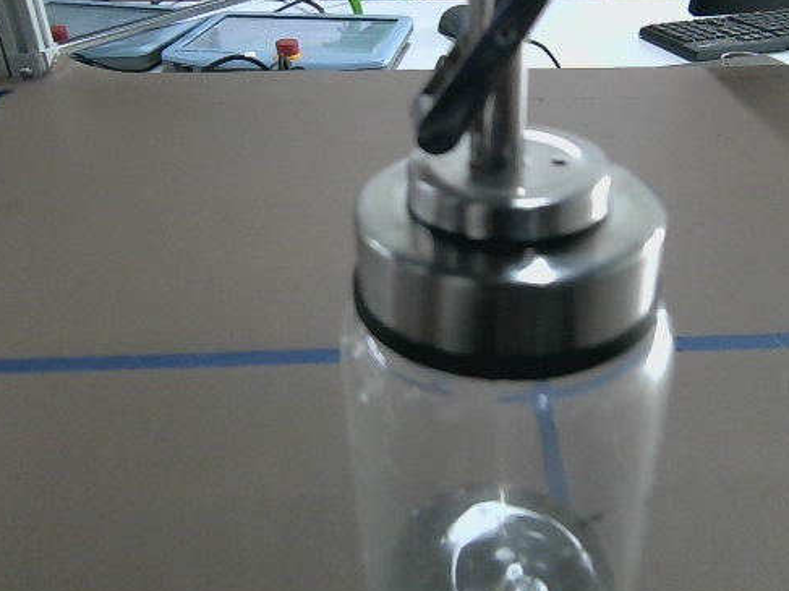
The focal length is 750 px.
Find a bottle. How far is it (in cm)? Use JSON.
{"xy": [507, 339], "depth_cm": 12.4}
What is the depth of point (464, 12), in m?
1.147
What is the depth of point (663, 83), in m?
0.670
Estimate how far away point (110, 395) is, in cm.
31.9
